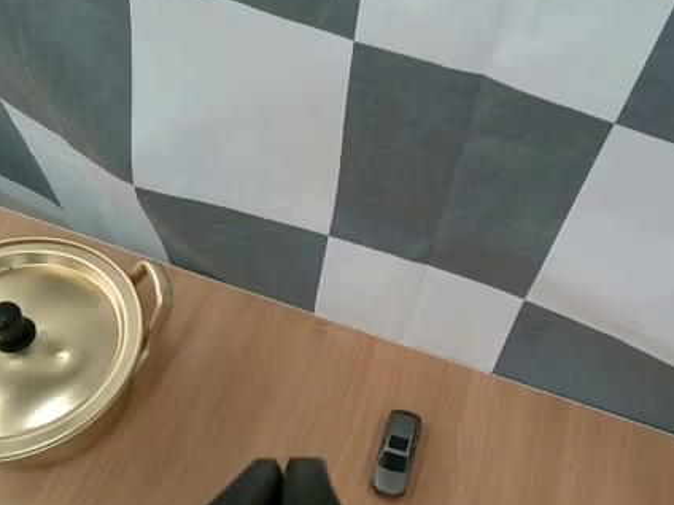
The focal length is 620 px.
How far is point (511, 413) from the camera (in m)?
0.496
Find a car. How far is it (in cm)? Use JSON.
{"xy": [401, 439], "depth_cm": 45.2}
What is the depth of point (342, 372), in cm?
50.1
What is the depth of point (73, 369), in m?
0.408
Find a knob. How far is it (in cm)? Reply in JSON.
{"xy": [11, 327], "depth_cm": 39.0}
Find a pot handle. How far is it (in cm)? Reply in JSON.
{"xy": [150, 269], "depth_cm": 42.7}
